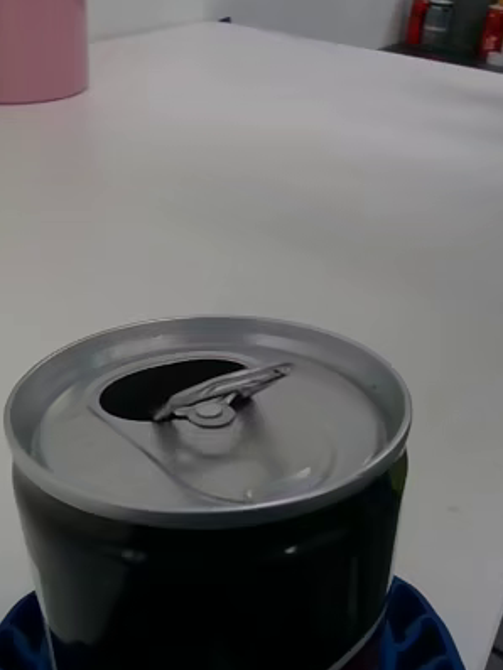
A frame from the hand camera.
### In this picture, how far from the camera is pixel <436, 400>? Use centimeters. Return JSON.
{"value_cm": 26.4}

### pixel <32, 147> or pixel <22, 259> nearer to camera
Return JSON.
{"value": "pixel <22, 259>"}

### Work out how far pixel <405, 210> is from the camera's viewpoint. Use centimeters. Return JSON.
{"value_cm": 42.9}

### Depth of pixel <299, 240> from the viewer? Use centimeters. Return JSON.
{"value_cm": 37.8}

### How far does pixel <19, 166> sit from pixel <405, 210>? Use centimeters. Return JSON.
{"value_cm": 25.7}

